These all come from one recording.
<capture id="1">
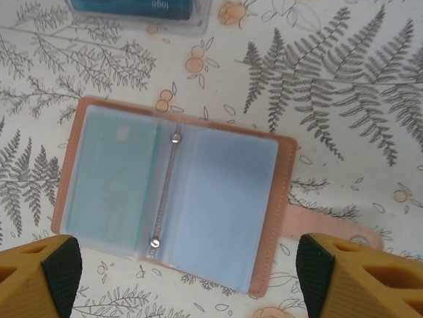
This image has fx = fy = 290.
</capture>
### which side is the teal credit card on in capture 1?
left

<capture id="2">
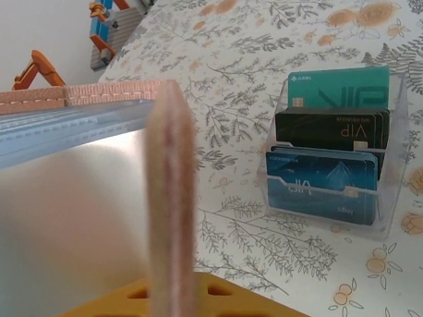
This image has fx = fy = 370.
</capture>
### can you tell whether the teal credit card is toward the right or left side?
right

